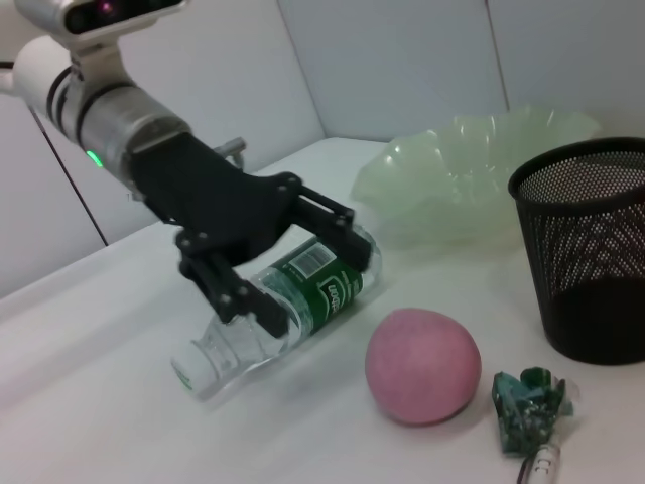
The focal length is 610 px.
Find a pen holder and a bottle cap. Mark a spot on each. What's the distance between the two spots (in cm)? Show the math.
Pen holder: pixel (603, 277), depth ≈ 32.0 cm
Bottle cap: pixel (194, 368), depth ≈ 42.1 cm
Gap in the image plane ≈ 24.5 cm
Depth gap = 42.1 - 32.0 = 10.1 cm
Straight-line distance = sqrt(gap in the image plane^2 + depth gap^2) = sqrt(24.5^2 + 10.1^2) = 26.5 cm
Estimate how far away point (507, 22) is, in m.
0.583
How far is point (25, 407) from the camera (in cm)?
52.2
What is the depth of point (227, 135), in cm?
93.4
